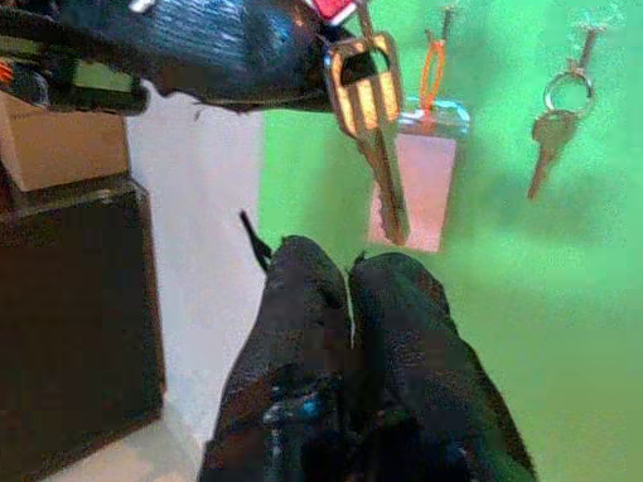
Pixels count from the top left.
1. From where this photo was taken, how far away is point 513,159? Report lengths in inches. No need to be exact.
11 inches.
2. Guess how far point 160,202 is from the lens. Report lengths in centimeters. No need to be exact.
78 centimeters.
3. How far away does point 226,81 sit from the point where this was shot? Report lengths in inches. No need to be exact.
4 inches.
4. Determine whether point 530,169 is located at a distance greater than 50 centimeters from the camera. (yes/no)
No.
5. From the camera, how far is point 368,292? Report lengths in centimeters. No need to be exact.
8 centimeters.
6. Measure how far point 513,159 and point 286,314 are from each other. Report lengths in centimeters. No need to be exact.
24 centimeters.
